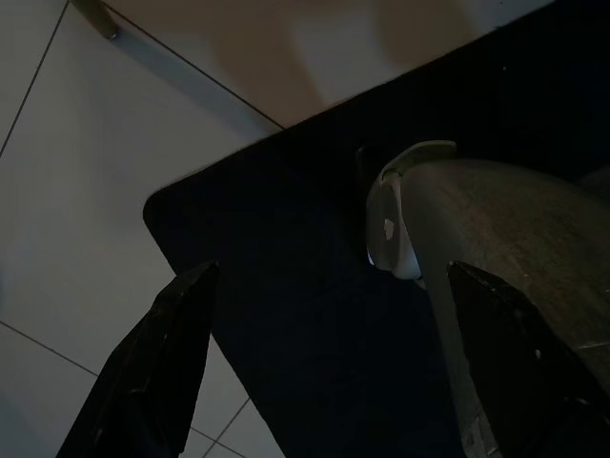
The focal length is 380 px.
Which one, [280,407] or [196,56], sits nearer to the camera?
[196,56]

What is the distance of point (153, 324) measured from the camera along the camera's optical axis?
3.08 inches

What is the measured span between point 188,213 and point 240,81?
22.2 cm

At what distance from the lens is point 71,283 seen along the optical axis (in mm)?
645

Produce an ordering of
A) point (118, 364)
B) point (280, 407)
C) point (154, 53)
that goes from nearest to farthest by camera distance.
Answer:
point (118, 364), point (154, 53), point (280, 407)

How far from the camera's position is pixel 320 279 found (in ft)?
2.157

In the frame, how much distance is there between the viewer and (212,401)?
2.360 ft

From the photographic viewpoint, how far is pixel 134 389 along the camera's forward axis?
65 millimetres

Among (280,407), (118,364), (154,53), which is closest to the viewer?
(118,364)

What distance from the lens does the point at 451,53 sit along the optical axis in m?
0.574

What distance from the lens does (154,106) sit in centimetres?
58.5

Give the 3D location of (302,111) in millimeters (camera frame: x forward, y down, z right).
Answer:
(586, -186, -5)

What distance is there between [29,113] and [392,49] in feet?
1.835

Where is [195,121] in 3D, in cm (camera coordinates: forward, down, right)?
(59.4, -17.2, -17.2)

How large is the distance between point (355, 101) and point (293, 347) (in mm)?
435

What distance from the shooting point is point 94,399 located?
0.065 meters

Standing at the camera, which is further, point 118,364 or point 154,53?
point 154,53

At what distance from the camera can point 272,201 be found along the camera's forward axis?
619mm

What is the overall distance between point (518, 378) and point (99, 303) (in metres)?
0.714

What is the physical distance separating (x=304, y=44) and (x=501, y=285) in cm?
56.4

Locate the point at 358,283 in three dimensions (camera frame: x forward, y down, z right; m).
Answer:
(0.661, 0.090, 0.092)

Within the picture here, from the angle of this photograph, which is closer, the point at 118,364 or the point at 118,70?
the point at 118,364

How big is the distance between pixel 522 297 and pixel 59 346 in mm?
788
